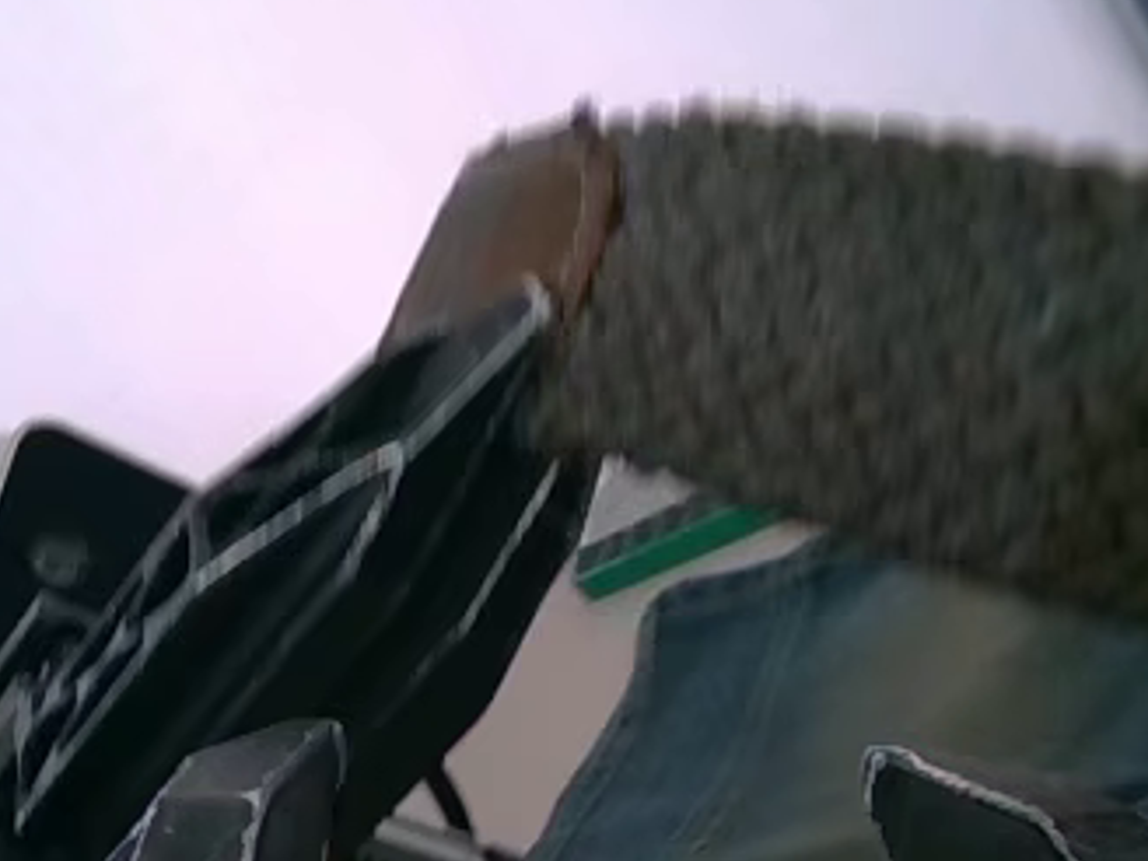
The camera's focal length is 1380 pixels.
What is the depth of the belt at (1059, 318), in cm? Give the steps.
Actual size: about 2.9 cm
Opposite edges: (1003, 587), (1093, 159)
Size in the image = sqrt((1093 - 1003)^2 + (587 - 159)^2) = 437 px
Depth = focal length * actual size / size in the image = 1380 * 2.9 / 437 = 9.2 cm
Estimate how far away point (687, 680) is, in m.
0.490
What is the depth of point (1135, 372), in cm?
9.0
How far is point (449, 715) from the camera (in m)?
0.131
